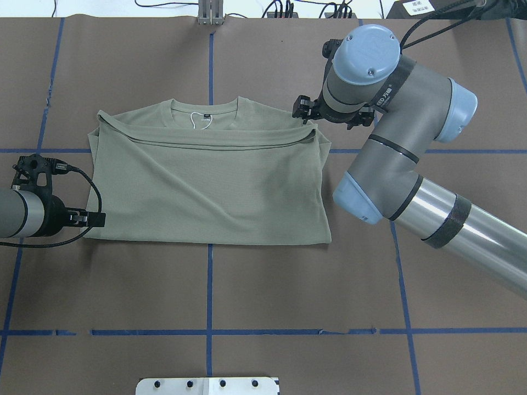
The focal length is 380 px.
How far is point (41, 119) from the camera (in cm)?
92.9
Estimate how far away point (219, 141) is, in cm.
89.6
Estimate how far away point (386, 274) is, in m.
0.80
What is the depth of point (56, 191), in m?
0.86
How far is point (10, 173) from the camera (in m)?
0.87
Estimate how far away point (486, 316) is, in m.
0.78
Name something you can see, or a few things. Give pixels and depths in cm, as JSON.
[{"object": "aluminium clamp post", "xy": [210, 11], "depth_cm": 99.0}]
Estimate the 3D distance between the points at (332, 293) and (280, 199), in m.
0.22
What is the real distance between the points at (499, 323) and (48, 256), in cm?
93.0
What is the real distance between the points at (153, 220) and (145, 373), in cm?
30.3
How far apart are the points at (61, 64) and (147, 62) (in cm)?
21.8
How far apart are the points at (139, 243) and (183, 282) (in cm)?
12.6
